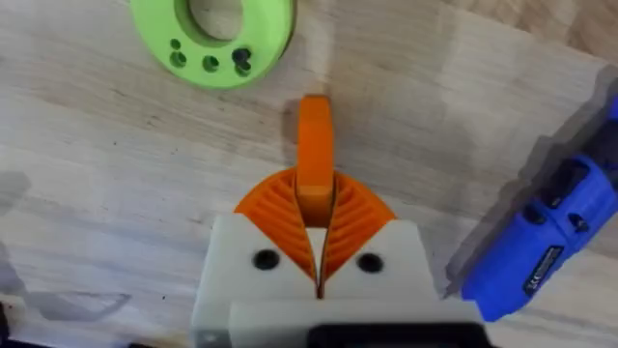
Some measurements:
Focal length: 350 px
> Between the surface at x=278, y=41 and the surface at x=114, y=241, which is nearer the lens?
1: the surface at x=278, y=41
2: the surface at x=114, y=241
1: the surface at x=278, y=41
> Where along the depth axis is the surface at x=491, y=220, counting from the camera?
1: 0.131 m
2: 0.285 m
2: 0.285 m
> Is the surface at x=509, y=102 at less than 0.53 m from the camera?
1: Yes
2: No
1: Yes
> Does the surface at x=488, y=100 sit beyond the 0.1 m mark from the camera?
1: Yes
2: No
1: Yes
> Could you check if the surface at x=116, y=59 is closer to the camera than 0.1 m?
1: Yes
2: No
2: No
